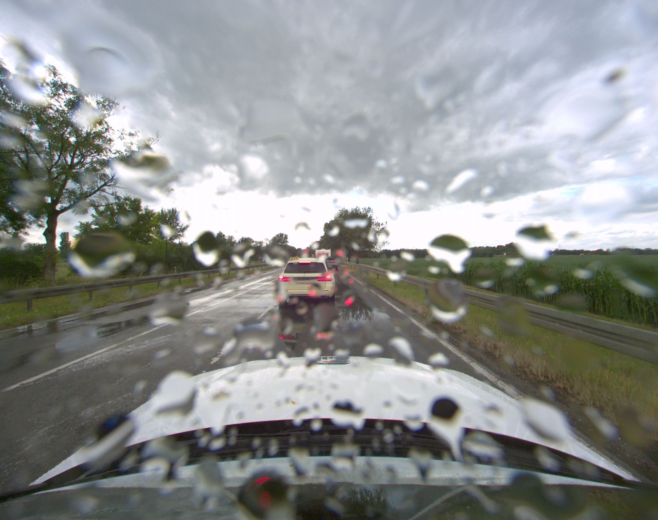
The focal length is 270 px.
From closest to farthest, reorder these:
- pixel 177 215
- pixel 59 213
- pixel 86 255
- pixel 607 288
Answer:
pixel 607 288 < pixel 59 213 < pixel 86 255 < pixel 177 215

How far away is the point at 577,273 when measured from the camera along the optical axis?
12.0 metres

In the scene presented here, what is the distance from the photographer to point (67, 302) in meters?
9.72

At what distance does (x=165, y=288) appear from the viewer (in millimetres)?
13873

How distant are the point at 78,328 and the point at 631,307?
19.1m

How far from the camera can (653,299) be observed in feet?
29.9

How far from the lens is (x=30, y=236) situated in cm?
2293

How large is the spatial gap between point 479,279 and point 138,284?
68.3 feet

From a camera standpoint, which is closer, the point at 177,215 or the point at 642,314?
the point at 642,314

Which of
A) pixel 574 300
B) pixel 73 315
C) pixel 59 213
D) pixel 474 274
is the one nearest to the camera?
pixel 73 315

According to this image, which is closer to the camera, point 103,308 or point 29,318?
point 29,318

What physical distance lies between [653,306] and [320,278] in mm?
11087

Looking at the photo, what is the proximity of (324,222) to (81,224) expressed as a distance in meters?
48.1

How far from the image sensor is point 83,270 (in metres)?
33.1

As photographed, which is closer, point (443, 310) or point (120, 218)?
point (443, 310)

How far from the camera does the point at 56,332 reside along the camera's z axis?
8180 mm

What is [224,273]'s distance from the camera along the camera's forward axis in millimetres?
24327

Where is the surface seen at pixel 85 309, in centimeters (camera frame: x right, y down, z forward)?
(-770, 154, 843)

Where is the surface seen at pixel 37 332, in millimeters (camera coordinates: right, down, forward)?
(-8430, 2084, 7706)

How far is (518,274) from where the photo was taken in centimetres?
1543

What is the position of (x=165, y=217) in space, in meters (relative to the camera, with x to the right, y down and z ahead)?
(-29.77, -7.60, 48.47)

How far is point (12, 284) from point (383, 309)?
2905 cm

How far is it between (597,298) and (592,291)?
575 millimetres
